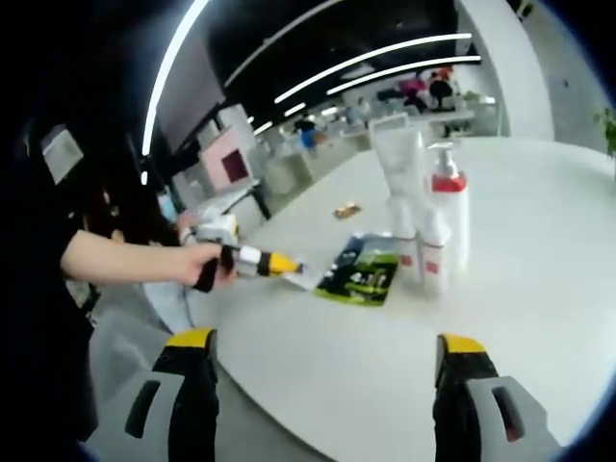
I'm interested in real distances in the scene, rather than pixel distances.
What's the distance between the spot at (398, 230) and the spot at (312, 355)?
Roughly 0.174m.
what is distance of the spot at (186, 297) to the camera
Roughly 0.485m.
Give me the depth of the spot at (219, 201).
The camera is 0.714m from the spot at (219, 201).
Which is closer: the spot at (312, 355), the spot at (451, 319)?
That would be the spot at (451, 319).
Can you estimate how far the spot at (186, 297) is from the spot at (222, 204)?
Close to 0.340m.
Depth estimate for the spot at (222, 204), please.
About 0.650m.
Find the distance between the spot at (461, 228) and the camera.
0.184m from the camera.
